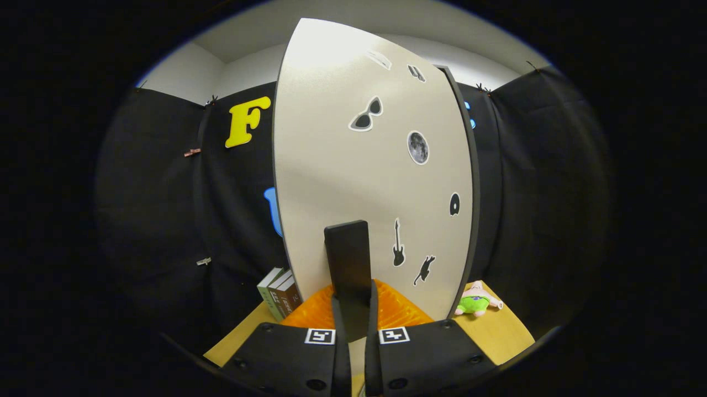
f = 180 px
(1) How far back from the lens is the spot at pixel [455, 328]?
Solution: 58 millimetres
